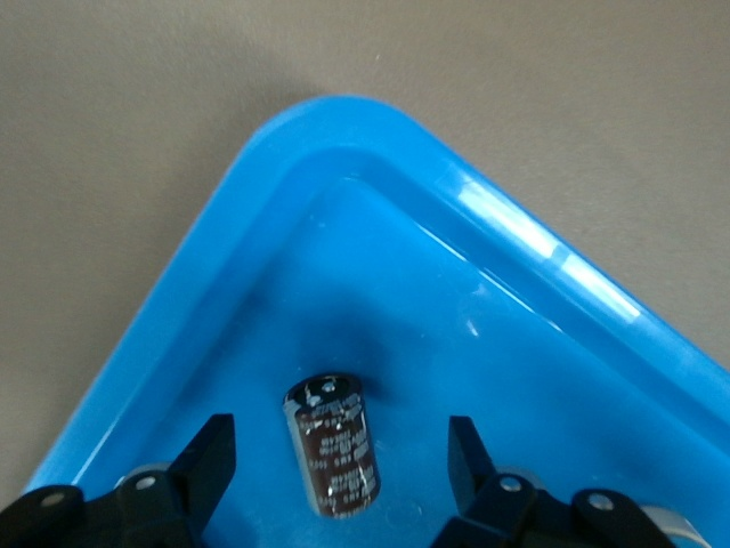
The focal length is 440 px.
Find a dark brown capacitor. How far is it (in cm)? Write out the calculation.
Pixel: (325, 405)
Edge pixels: (318, 375), (346, 516)
Span in pixels = √((346 - 318)² + (516 - 375)²) = 144 px
Physical span ≈ 5.2 cm
Depth = focal length × physical span / span in pixels = 440 × 5.2 / 144 = 15.9 cm
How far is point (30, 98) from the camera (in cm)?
14.8
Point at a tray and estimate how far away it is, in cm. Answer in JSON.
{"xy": [350, 248], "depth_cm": 16.2}
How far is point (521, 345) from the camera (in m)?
0.175
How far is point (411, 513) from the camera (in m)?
0.195
